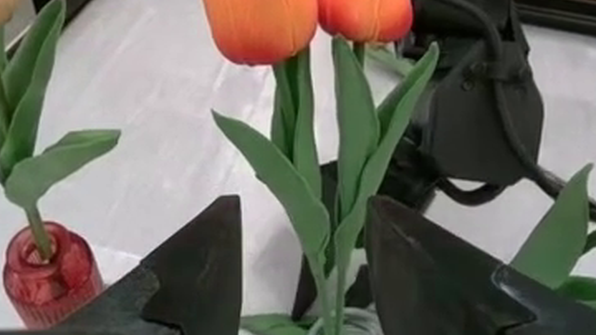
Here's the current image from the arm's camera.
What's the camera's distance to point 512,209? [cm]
51.2 cm.
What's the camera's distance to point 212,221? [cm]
9.2 cm.
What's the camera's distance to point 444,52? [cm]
30.4 cm.
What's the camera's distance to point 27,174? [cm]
20.0 cm.
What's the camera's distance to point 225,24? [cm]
15.3 cm.
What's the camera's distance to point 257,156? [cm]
18.8 cm.
